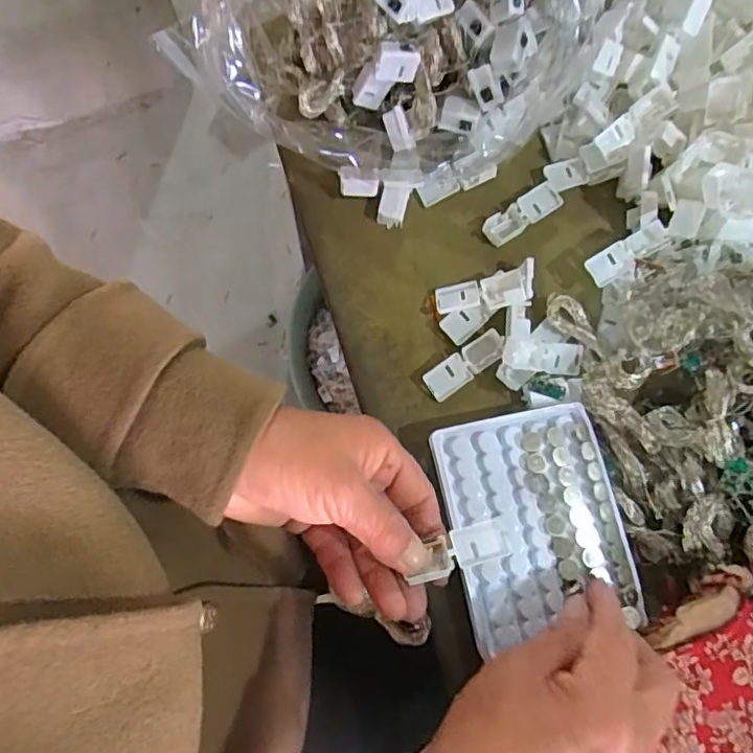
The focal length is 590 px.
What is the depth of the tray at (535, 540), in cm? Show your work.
Edge pixels: (469, 421), (520, 642)
Real size ≈ 12.7 cm
Apparent size = √((520 - 469)² + (642 - 421)²) = 227 px
Depth = focal length · real size / apparent size = 590 · 12.7 / 227 = 33.0 cm
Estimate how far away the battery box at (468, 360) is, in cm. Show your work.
Edge pixels: (428, 391), (504, 337)
Real size ≈ 5.8 cm
Apparent size = √((504 - 428)² + (391 - 337)²) = 93 px
Depth = focal length · real size / apparent size = 590 · 5.8 / 93 = 36.8 cm
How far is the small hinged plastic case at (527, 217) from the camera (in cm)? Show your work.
Edge pixels: (485, 238), (556, 191)
Real size ≈ 5.7 cm
Apparent size = √((556 - 485)² + (238 - 191)²) = 85 px
Depth = focal length · real size / apparent size = 590 · 5.7 / 85 = 39.6 cm
